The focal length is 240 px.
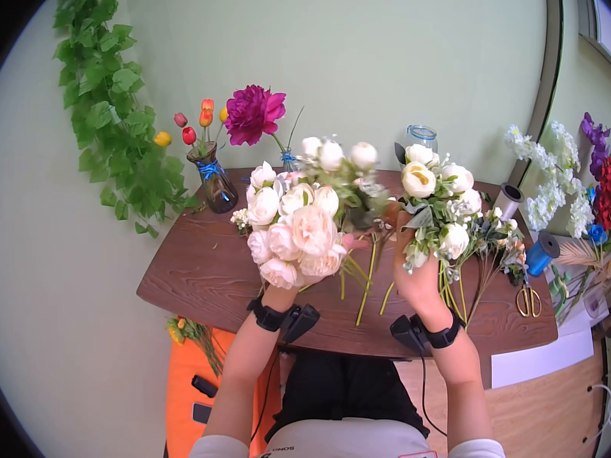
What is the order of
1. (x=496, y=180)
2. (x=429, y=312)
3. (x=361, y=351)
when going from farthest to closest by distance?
(x=496, y=180) > (x=361, y=351) > (x=429, y=312)

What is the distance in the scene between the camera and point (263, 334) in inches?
12.11

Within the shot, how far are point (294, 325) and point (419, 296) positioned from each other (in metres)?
0.18

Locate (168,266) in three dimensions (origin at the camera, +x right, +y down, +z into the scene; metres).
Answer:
(-0.411, 0.111, 0.607)

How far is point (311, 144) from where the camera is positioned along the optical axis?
230 millimetres

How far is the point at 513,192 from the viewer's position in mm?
490

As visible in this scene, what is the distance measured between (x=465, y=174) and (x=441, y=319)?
0.18m

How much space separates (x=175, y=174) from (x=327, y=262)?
80.9 cm

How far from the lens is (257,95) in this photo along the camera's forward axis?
434mm

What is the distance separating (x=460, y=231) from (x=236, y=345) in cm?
31.7

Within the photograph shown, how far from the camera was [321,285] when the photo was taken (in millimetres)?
498

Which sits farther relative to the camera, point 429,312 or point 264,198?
point 429,312

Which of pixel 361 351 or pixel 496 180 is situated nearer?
pixel 361 351

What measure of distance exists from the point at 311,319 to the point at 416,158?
0.25 meters

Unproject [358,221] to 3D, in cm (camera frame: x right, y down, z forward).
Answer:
(6.3, -0.9, 27.4)

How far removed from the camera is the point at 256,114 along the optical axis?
1.449 feet

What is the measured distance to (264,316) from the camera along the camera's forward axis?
30.2 centimetres

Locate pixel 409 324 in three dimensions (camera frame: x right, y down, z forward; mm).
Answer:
(139, 132, 278)

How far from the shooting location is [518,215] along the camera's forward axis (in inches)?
22.13

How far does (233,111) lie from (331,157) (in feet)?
1.23

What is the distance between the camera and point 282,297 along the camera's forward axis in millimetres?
300

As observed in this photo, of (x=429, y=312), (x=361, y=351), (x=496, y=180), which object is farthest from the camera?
(x=496, y=180)
